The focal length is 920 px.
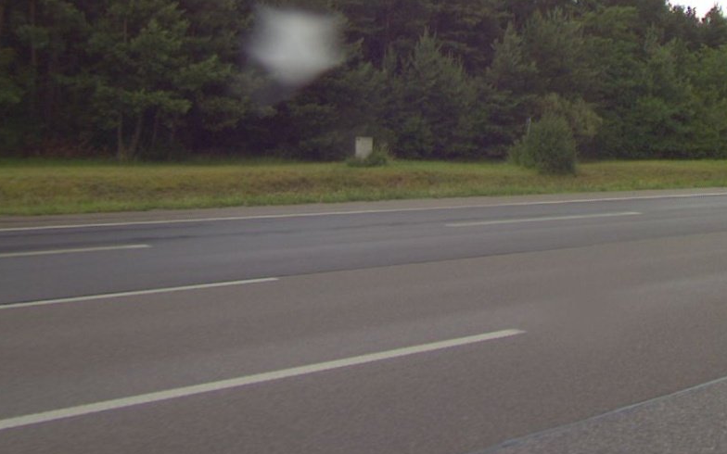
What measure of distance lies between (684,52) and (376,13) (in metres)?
22.0

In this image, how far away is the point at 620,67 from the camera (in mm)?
54933

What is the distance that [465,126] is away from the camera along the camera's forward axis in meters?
43.9

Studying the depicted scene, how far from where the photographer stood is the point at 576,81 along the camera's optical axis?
48835mm

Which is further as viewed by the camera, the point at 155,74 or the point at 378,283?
the point at 155,74

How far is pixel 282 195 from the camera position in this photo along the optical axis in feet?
77.9

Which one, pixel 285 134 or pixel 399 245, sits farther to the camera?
pixel 285 134

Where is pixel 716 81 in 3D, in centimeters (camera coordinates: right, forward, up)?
(2236, 5695, 883)

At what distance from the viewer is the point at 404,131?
43.1m

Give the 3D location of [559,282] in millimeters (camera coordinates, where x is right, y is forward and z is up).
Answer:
(2099, 9809, -560)

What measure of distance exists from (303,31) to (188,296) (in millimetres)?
30939

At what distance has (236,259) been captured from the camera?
11737 mm

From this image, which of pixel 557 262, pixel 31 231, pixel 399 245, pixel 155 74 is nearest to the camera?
pixel 557 262

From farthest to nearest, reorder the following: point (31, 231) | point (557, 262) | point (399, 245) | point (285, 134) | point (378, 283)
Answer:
point (285, 134) → point (31, 231) → point (399, 245) → point (557, 262) → point (378, 283)

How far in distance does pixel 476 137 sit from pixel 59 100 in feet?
64.0

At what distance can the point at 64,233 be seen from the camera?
15143 millimetres

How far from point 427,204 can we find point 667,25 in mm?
46053

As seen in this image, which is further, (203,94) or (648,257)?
(203,94)

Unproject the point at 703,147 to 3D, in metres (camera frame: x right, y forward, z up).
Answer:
(20.06, 53.32, 4.46)

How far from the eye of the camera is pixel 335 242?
1362cm

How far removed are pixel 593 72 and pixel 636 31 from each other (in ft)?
50.3

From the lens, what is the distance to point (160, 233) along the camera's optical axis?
1509 cm

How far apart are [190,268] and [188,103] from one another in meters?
29.2
